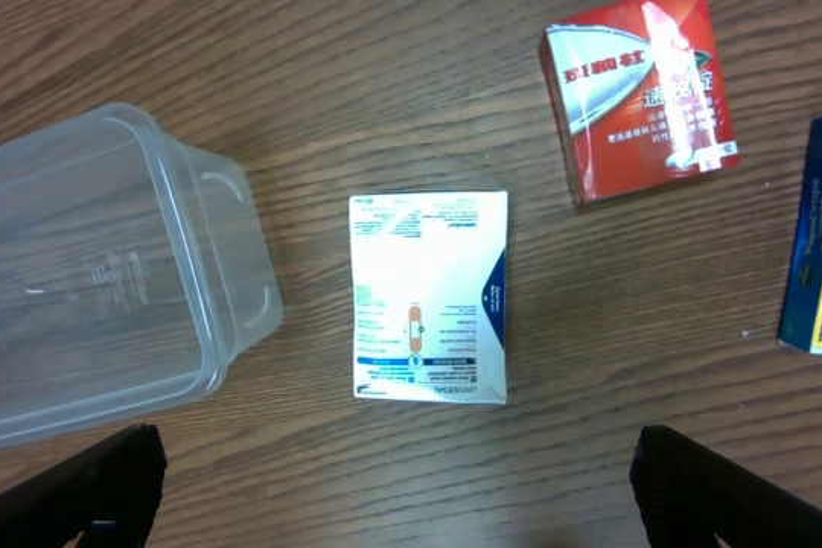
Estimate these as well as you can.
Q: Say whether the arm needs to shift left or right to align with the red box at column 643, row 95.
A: Right for the red box at column 643, row 95.
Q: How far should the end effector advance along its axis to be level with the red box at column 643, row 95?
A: 172 millimeters forward.
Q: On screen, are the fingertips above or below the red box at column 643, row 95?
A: In the image, the fingertips are below the red box at column 643, row 95.
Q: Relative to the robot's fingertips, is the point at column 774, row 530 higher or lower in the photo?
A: The point at column 774, row 530 is lower in the photo.
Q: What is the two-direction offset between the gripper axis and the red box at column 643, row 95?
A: Shift 117 millimeters right and 51 millimeters up.
